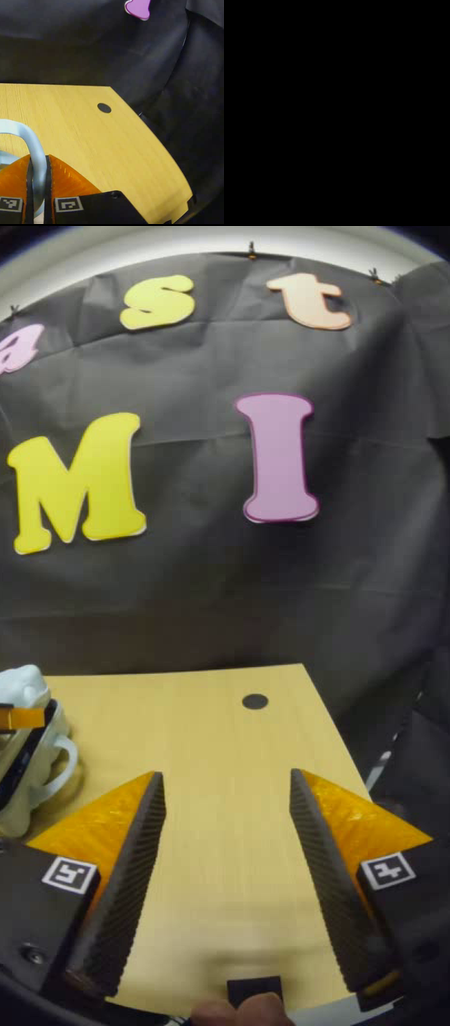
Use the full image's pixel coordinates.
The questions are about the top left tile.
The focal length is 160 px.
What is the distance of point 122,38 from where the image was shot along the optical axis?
0.524 metres

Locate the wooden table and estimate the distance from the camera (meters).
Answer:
(96, 134), 0.424 meters

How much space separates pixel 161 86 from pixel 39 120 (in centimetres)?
78.7

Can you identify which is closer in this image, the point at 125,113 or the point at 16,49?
the point at 16,49

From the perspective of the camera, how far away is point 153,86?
35.71 inches

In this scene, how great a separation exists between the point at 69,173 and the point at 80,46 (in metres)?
0.448

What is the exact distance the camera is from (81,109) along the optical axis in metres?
0.477

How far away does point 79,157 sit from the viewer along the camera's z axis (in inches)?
13.26

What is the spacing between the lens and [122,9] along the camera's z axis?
43.2 centimetres

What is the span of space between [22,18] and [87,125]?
1.253 ft

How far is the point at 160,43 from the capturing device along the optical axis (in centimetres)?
68.6

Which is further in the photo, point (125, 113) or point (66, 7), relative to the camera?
point (125, 113)

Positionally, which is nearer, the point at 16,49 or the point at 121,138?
the point at 16,49

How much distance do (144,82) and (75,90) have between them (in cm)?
43.0

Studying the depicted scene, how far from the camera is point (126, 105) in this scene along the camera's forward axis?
0.634m

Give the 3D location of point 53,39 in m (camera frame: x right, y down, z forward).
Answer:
(-0.154, -0.239, 0.364)

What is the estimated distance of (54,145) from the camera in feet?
1.064

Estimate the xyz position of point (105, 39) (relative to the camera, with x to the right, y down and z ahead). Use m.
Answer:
(-0.004, -0.281, 0.479)
